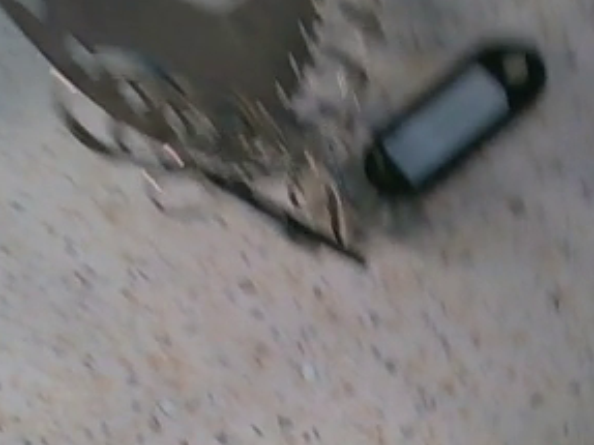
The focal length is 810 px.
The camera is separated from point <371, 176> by 20 cm.
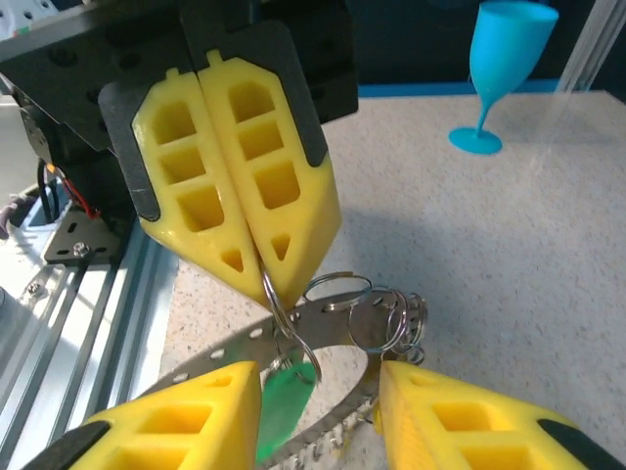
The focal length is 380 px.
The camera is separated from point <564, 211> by 44 cm.
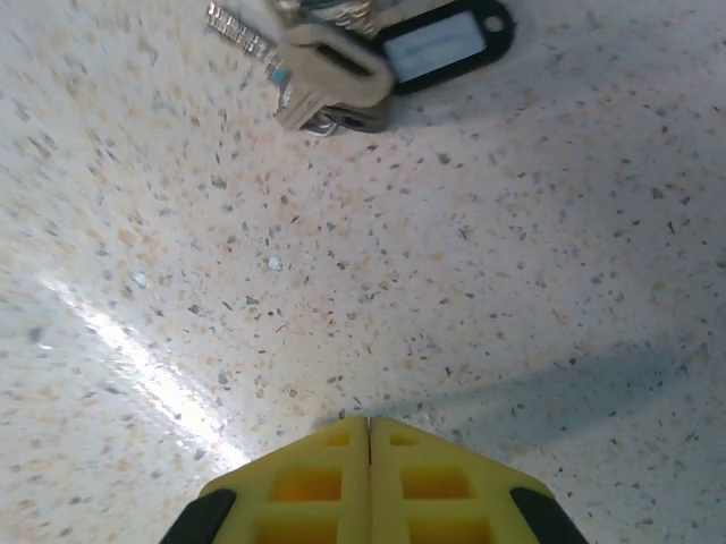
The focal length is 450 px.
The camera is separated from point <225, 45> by 14 cm.
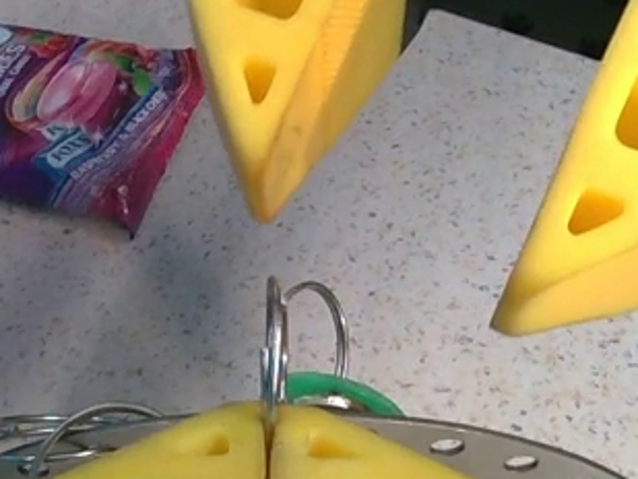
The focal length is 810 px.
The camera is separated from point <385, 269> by 36 cm.
